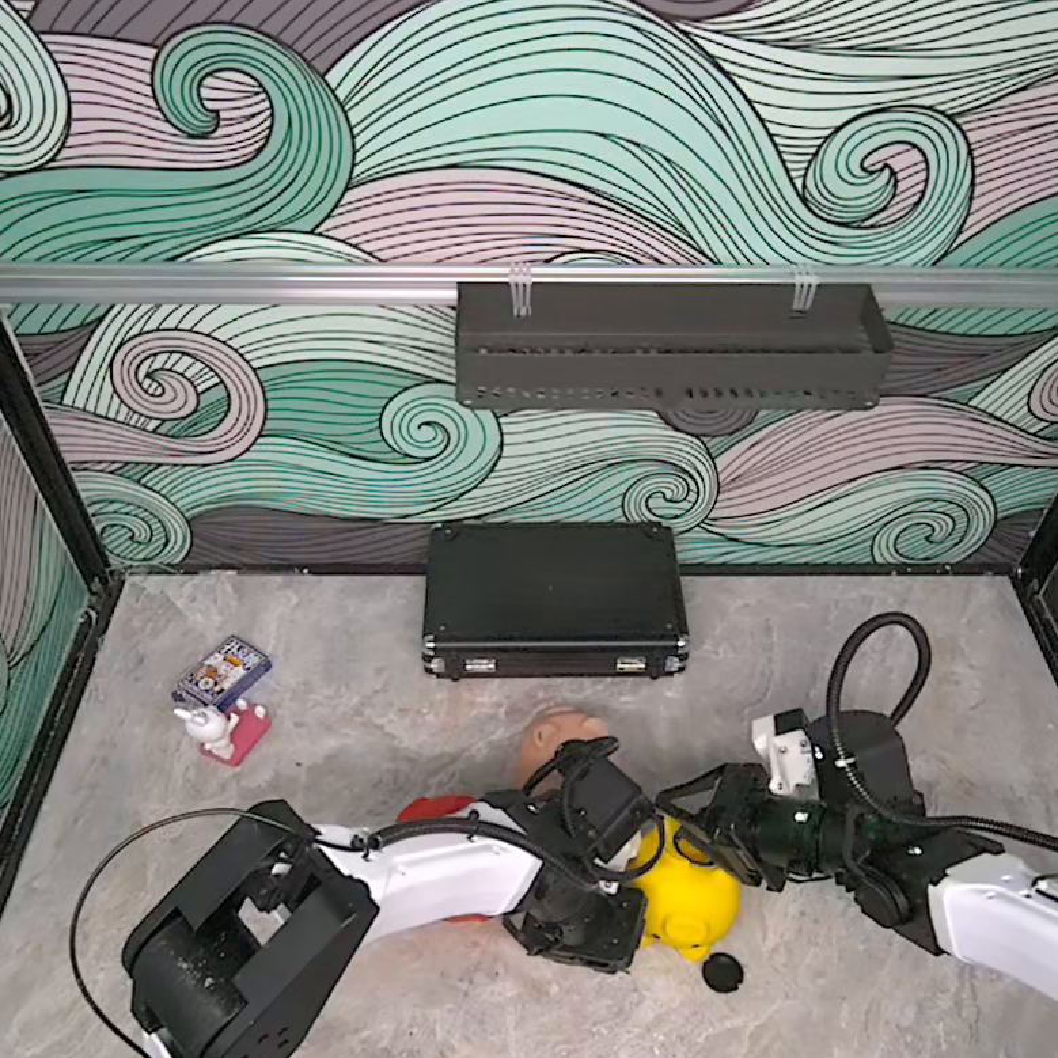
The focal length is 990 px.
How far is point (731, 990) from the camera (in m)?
0.893
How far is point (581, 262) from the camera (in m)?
0.977
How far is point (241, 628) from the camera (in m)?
1.175
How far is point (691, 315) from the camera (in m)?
0.978
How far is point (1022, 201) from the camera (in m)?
0.931
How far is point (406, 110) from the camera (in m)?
0.868
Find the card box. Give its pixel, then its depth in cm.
(234, 664), 112.2 cm
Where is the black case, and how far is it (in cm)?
(523, 599), 116.4 cm
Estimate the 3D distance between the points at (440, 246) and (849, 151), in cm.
38.6
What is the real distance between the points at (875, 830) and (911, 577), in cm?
64.9
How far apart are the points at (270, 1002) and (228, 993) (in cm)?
2.6
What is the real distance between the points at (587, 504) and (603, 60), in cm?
49.9
